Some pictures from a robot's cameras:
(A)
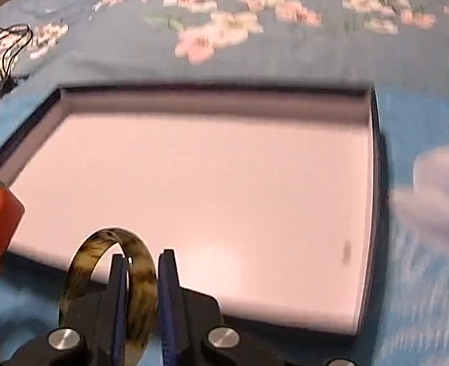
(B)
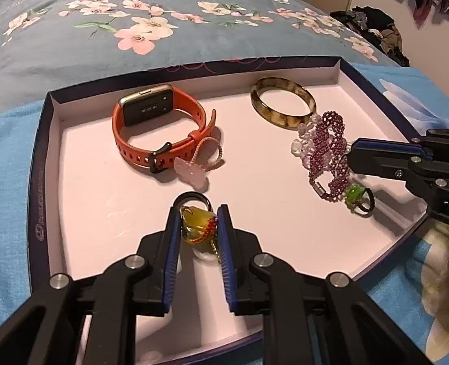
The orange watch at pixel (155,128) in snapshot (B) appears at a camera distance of 17.7 cm.
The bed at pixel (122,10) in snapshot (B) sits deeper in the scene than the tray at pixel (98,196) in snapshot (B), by 28.4 cm.
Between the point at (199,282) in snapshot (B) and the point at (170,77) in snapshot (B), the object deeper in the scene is the point at (170,77) in snapshot (B).
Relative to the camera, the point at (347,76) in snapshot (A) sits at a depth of 46.0 cm.
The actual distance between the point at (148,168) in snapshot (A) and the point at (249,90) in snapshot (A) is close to 10.2 cm.
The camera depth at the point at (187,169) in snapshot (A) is 28.5 cm.
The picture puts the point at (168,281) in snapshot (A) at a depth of 10.2 cm.
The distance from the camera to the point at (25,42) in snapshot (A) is 89.8 cm.
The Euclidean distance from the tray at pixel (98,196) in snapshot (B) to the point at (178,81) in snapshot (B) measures 11.1 cm.
